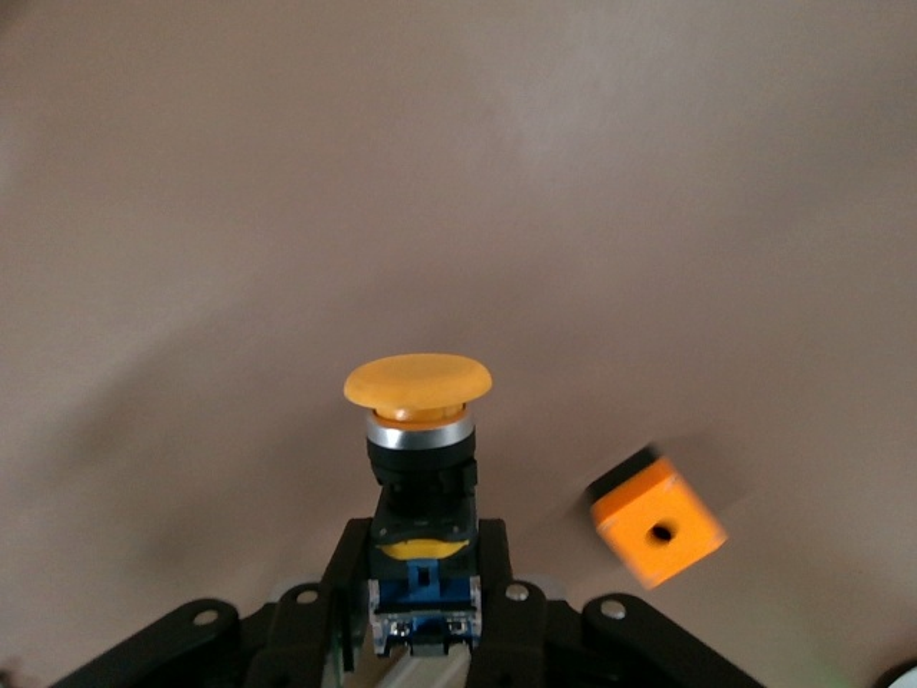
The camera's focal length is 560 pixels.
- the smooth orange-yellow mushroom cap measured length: 1.5 inches
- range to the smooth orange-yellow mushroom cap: 5.4 inches
